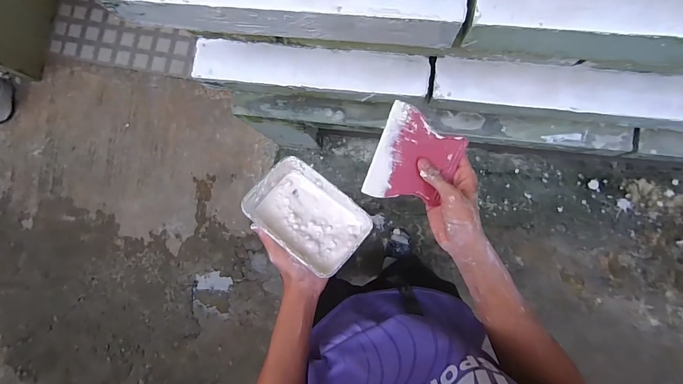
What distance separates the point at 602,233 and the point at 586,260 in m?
0.132

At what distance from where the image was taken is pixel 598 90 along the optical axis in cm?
68.0

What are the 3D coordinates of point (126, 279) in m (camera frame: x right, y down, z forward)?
(-1.013, 0.412, 1.580)

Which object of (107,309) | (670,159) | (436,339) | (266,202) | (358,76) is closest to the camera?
(436,339)

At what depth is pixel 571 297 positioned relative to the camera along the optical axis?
55.52 inches

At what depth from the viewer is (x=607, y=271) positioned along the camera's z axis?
1382mm

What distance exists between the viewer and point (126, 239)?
161.5 centimetres

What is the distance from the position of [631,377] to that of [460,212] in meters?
1.551

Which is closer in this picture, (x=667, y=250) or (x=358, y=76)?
(x=358, y=76)

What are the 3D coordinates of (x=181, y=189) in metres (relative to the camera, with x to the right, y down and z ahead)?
(-0.765, -0.013, 1.603)

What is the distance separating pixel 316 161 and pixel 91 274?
1211 mm

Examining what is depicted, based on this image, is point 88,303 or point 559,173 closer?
point 559,173

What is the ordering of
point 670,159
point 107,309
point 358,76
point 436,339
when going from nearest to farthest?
point 436,339 → point 358,76 → point 670,159 → point 107,309

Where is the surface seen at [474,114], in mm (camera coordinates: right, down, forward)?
(381, -222, 963)

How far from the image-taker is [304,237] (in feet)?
1.622

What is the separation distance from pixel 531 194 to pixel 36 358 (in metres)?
2.350

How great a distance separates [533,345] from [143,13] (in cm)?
70.7

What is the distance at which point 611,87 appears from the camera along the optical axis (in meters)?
0.682

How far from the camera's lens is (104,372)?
1534 mm

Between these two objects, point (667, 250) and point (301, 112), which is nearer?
point (301, 112)

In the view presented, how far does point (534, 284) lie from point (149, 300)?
67.97 inches

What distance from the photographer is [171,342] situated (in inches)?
60.63

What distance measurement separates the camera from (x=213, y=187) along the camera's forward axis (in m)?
1.596
